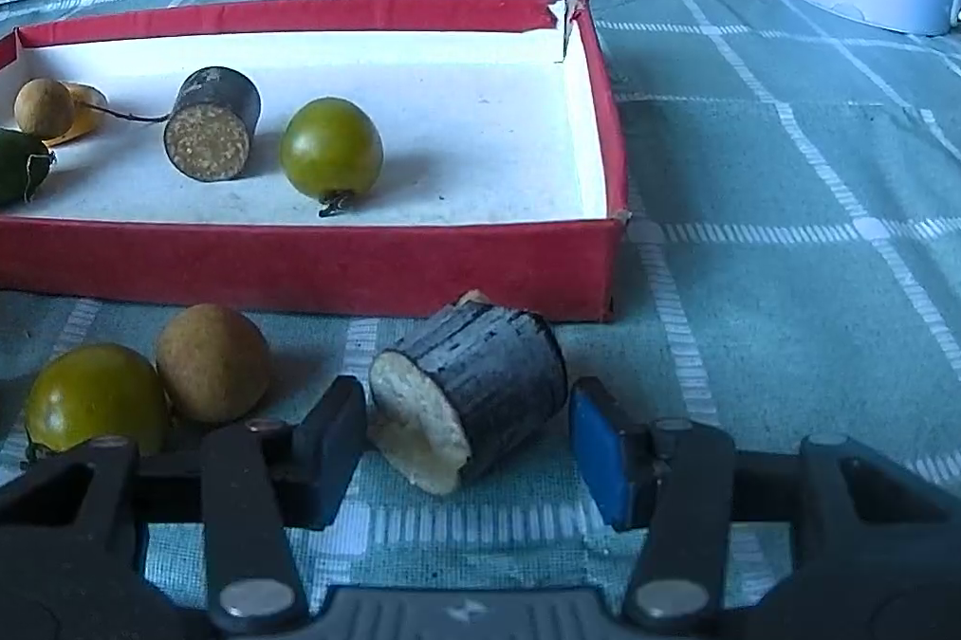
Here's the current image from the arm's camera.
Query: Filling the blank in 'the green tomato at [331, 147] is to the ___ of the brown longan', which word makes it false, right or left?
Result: left
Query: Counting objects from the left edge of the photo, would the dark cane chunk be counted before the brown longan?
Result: no
